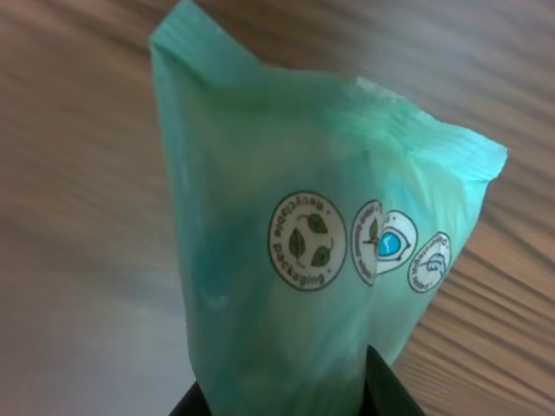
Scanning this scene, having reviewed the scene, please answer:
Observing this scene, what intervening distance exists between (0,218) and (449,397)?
16.7 cm

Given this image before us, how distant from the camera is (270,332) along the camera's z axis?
0.243ft

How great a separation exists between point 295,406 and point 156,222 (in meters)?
0.08

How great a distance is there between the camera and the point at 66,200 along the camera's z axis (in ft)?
0.45

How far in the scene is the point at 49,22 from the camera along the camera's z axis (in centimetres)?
12.1

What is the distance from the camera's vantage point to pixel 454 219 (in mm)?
125

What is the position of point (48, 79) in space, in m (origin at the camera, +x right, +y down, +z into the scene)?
(-0.066, -0.037, 0.125)

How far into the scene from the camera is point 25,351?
0.512ft

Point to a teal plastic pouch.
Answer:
(313, 255)

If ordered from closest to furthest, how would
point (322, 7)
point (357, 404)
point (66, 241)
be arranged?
point (357, 404) → point (322, 7) → point (66, 241)

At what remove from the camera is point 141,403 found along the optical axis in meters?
0.16

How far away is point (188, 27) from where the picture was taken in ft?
0.37

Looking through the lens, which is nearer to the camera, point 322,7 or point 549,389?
point 322,7

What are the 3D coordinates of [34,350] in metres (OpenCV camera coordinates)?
(-0.089, 0.052, 0.156)

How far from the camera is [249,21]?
4.59 inches

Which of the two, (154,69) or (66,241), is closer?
(154,69)

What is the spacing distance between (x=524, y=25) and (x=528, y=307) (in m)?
0.09
